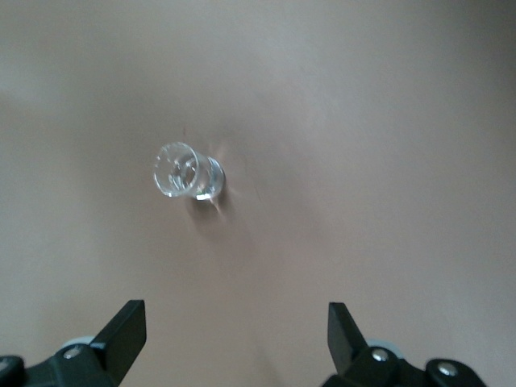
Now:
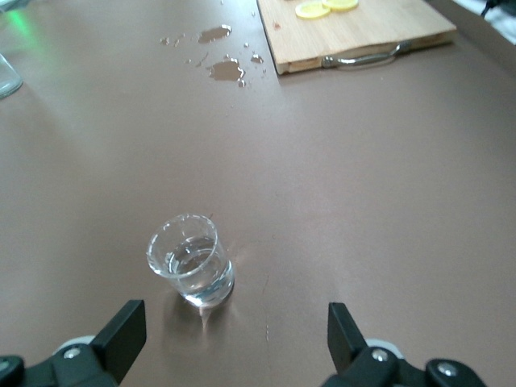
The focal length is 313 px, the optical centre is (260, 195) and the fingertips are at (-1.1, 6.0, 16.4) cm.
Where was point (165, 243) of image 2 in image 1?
[163, 170]
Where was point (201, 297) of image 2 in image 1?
[207, 193]
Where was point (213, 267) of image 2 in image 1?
[204, 169]
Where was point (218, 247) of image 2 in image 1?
[201, 158]
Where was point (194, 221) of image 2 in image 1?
[174, 149]
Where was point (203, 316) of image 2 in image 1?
[214, 202]
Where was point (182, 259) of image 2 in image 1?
[180, 173]
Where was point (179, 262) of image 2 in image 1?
[180, 176]
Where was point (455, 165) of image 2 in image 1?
out of view
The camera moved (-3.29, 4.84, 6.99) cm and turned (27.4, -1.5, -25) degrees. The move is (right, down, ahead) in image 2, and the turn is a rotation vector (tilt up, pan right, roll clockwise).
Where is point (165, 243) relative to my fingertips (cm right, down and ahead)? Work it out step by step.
Same point in image 1: (163, 170)
Lens distortion: small
With the camera's turn undone = (163, 170) rotated by (-27.4, 1.5, 25) degrees = (154, 281)
Shift in y = 281 − 243 = 38 px
Pixels from centre = 281 − 195 = 86 px
Depth = (focal length × move down − pixels from centre × move ahead) / shift = (313 × 4.84 − 86 × 6.99) / 38 = (1514.92 − 601.14) / 38 = 913.78 / 38 = 24.0 cm
Right of the camera = (x − centre x) × depth / focal length = (165 − 260) × 24.0 / 313 = -7.3 cm
Down from the camera = (y − centre y) × depth / focal length = (243 − 195) × 24.0 / 313 = 3.7 cm
Offset = (right, down, depth) − fingertips = (-7.3, 3.7, 24.0) − (-1.1, 6.0, 16.4) = (-6.2, -2.3, 7.6) cm
Between the fingers? no
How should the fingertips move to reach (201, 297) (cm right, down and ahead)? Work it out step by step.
Same point in image 1: (207, 193)
Lens distortion: small
With the camera's turn undone = (207, 193) rotated by (-27.4, 1.5, 25) degrees = (182, 325)
Shift in y = 325 − 297 = 28 px
Pixels from centre = 325 − 195 = 130 px
Depth = (focal length × move down − pixels from centre × move ahead) / shift = (313 × 4.84 − 130 × 6.99) / 28 = (1514.92 − 908.7) / 28 = 606.22 / 28 = 21.7 cm
Right of the camera = (x − centre x) × depth / focal length = (201 − 260) × 21.7 / 313 = -4.1 cm
Down from the camera = (y − centre y) × depth / focal length = (297 − 195) × 21.7 / 313 = 7.1 cm
Offset = (right, down, depth) − fingertips = (-4.1, 7.1, 21.7) − (-1.1, 6.0, 16.4) = (-3.0, 1.1, 5.3) cm
Between the fingers? no
